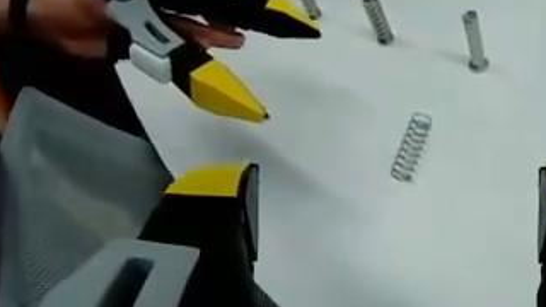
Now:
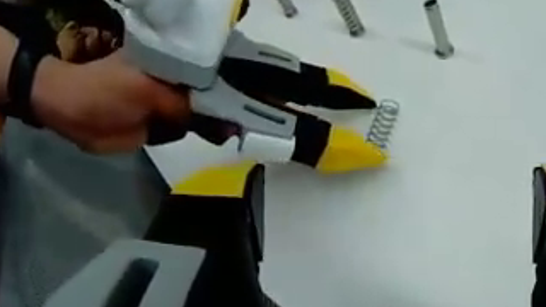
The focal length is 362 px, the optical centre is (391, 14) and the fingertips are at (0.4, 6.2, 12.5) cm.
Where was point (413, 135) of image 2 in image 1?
[444, 150]
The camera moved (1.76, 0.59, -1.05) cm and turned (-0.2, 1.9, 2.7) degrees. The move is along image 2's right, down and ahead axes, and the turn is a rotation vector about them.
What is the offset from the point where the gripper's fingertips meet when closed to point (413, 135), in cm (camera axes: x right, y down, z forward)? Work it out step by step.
In image 1: (444, 150)
Lens distortion: small
Corrected for the turn = (444, 150) rotated by (0.2, -1.9, -2.7) degrees = (438, 146)
Parallax in x = 438 - 413 = 25 px
Pixels from centre = 438 - 391 = 47 px
Depth = (focal length * move right - pixels from centre * move ahead) / parallax = (362 * 1.76 - 47 * (-1.05)) / 25 = (637.12 - (-49.35)) / 25 = 686.47 / 25 = 27.5 cm
Right of the camera: about 1.7 cm
Down from the camera: about 9.6 cm
Offset = (right, down, depth) - fingertips = (1.7, 9.6, 27.5) - (0.4, 6.2, 12.5) = (1.3, 3.4, 15.0) cm
Would the fingertips close on that exact spot? no
